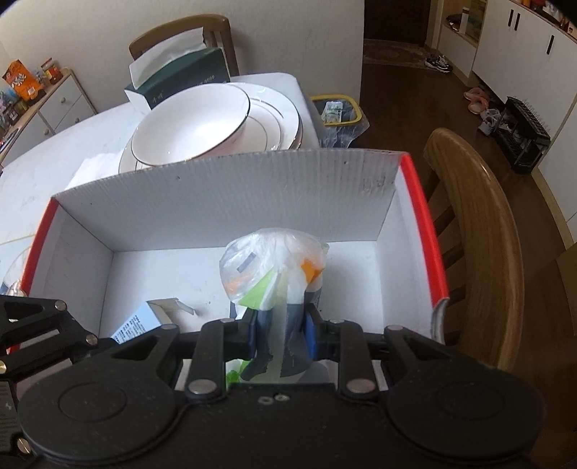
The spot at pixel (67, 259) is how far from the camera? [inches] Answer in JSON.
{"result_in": 7.2}

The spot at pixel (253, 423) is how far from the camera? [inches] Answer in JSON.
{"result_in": 1.8}

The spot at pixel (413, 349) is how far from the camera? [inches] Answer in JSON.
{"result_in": 3.0}

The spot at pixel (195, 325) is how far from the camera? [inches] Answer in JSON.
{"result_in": 8.4}

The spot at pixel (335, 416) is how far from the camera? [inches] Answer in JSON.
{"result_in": 1.9}

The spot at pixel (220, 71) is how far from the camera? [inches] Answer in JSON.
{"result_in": 13.8}

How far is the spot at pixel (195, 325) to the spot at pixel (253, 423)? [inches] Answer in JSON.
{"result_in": 7.2}

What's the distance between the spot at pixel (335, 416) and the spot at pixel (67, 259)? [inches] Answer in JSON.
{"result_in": 9.7}

